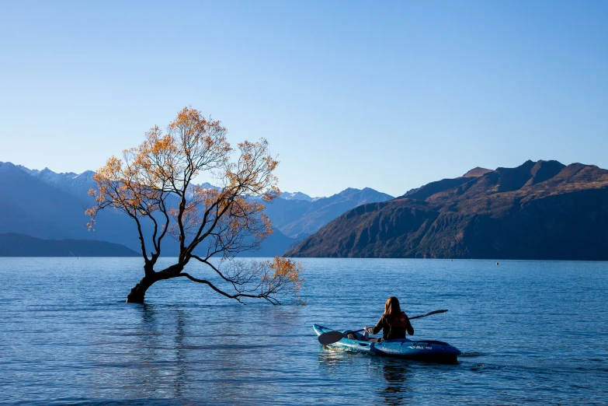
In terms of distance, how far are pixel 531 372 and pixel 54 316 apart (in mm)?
36338

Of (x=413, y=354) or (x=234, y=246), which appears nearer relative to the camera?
(x=413, y=354)

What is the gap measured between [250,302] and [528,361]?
129 feet

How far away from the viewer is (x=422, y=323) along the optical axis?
43188 millimetres

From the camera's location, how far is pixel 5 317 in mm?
45875

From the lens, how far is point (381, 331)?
39.2 metres

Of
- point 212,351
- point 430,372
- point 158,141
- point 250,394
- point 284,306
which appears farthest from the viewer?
point 284,306

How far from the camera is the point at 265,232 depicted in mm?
51750

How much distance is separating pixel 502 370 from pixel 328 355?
27.2 feet

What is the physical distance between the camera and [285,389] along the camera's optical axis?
22.1m

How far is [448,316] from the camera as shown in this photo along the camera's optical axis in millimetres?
49719

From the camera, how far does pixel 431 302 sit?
66.9 metres

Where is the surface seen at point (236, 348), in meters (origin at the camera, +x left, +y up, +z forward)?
(3.48, -7.50, 31.23)

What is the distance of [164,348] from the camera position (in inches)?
1214

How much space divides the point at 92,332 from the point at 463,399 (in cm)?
2466

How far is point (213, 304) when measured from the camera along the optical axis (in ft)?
199

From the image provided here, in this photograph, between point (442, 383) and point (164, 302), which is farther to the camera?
point (164, 302)

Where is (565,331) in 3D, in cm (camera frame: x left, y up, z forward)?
(-1707, -838, 3953)

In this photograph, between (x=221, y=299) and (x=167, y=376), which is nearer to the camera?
(x=167, y=376)

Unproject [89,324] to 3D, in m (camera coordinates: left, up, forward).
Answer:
(14.58, -8.27, 41.22)

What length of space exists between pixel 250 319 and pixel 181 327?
6816mm

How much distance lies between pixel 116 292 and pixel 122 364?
54172mm

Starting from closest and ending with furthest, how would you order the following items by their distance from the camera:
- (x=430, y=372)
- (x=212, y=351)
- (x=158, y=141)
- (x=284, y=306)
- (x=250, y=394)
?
(x=250, y=394) < (x=430, y=372) < (x=212, y=351) < (x=158, y=141) < (x=284, y=306)
